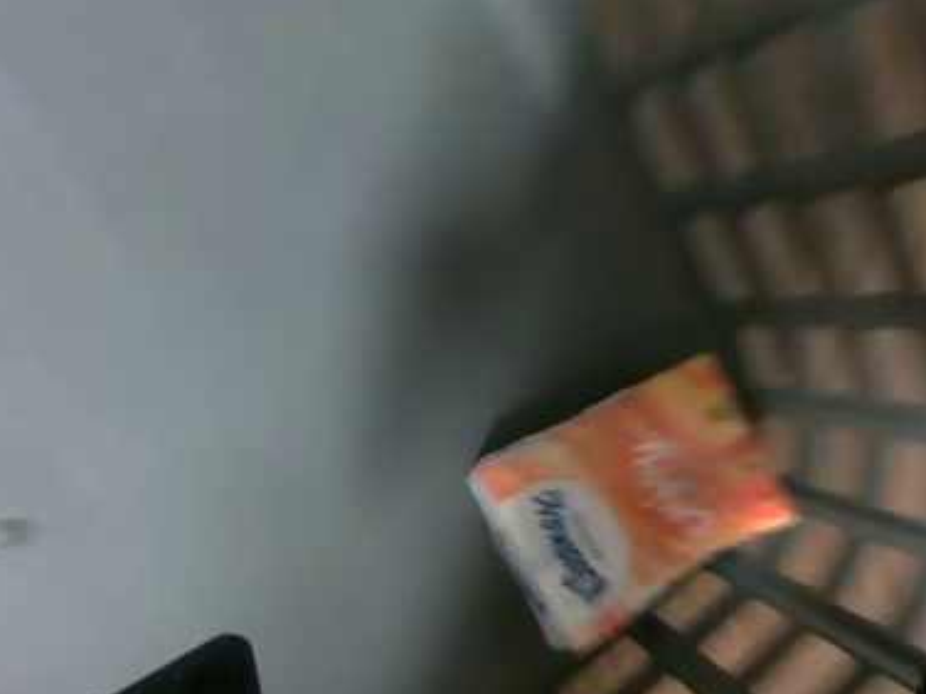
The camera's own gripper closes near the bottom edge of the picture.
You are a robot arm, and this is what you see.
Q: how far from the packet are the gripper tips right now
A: Around 10.7cm
